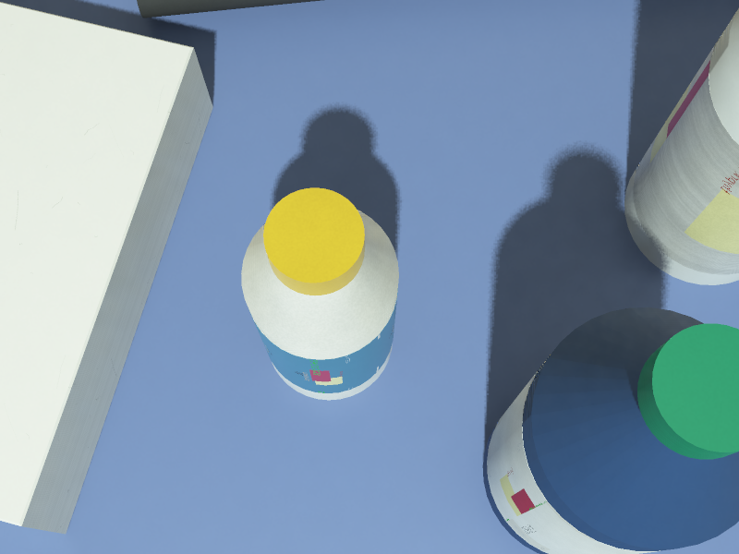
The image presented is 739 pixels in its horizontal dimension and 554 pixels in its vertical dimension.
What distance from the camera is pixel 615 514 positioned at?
0.260 m

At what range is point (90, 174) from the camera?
37.4 centimetres

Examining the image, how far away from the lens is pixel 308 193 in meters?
0.293

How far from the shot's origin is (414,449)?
1.297 ft

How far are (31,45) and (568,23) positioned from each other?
23.8 centimetres

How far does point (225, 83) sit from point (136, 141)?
0.262 feet

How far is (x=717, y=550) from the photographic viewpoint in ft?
1.258

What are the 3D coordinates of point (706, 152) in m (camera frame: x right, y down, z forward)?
(0.115, -0.042, 0.334)

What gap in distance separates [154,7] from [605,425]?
0.292 metres

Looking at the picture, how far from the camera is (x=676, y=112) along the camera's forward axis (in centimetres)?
35.9

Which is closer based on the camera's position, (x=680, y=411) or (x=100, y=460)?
(x=680, y=411)

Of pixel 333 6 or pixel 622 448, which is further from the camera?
pixel 333 6

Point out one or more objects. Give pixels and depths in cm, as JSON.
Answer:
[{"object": "bottle", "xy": [322, 294], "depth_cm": 29.6}]

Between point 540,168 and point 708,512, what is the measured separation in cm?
20.8

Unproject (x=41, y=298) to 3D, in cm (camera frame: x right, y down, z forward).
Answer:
(-12.1, 0.8, 35.9)

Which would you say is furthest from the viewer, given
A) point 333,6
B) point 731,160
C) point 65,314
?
point 333,6

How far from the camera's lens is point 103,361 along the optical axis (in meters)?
0.378

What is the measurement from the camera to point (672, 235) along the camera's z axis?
0.388 metres
